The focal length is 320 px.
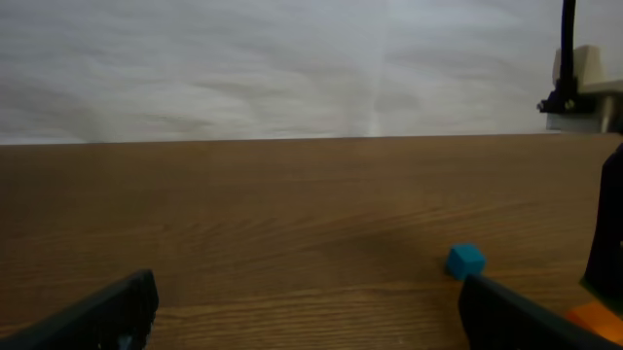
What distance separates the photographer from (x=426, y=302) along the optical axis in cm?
31.1

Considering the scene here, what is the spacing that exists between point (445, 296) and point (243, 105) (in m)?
0.462

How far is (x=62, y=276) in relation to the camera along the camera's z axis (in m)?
0.318

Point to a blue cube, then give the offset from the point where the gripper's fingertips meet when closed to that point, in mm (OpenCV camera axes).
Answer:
(465, 261), offset (170, 54, 234)

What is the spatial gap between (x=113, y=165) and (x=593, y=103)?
1.950 ft

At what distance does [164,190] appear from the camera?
1.531 feet

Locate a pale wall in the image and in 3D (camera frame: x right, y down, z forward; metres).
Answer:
(292, 69), at (-0.022, -0.196, 0.582)

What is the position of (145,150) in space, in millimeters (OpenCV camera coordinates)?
(-292, -47, 578)

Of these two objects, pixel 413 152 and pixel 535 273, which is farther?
pixel 413 152

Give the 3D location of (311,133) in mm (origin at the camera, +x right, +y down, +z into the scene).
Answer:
(16, -87, 657)

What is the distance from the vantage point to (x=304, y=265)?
347mm

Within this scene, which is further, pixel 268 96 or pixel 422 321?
pixel 268 96

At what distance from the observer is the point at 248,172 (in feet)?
1.716

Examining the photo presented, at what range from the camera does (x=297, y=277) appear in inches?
13.05

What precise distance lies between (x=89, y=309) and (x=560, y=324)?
10.3 centimetres

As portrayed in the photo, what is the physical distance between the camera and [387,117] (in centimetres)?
66.4

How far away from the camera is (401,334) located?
0.279 m

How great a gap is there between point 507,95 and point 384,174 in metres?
0.379

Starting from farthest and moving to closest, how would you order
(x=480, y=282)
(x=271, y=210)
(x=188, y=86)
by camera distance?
(x=188, y=86) > (x=271, y=210) > (x=480, y=282)
